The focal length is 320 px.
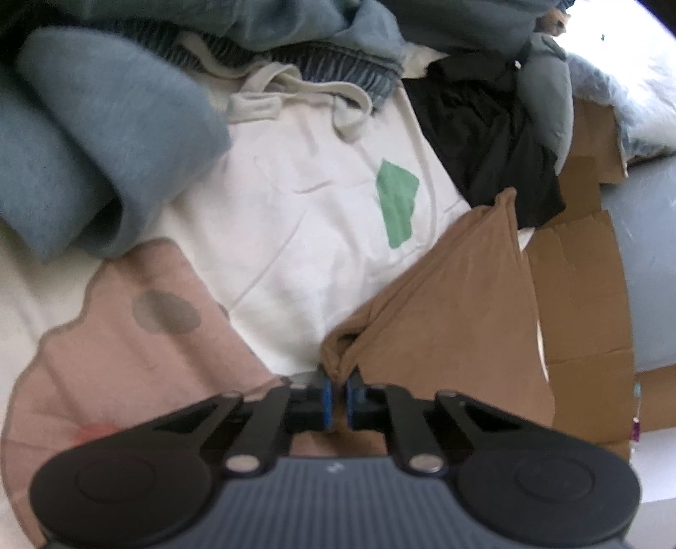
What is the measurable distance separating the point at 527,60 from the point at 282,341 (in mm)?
484

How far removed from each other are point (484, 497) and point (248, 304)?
124 mm

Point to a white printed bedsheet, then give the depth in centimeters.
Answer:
(304, 237), 16.8 centimeters

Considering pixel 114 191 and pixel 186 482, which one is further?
pixel 114 191

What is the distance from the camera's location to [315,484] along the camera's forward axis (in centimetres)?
5.0

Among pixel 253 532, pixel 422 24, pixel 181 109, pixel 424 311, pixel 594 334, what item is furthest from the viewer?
pixel 594 334

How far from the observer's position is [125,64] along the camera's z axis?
0.199 feet

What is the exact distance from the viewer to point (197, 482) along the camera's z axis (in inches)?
1.85

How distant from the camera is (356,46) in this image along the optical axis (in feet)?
0.566

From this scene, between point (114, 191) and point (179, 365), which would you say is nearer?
point (114, 191)

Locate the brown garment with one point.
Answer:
(456, 304)

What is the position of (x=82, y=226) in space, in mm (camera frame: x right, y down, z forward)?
(-89, -21, 83)

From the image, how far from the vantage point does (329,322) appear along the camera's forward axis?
0.165 metres

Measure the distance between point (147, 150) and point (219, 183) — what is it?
6.8 cm

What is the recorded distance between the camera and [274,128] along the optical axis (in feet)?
0.565

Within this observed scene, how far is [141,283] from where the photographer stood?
0.365ft

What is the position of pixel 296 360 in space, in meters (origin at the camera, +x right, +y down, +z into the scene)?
(-0.018, 0.037, 0.151)

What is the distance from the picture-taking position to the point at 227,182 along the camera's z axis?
0.481 feet

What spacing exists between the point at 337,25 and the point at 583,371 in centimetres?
69.6
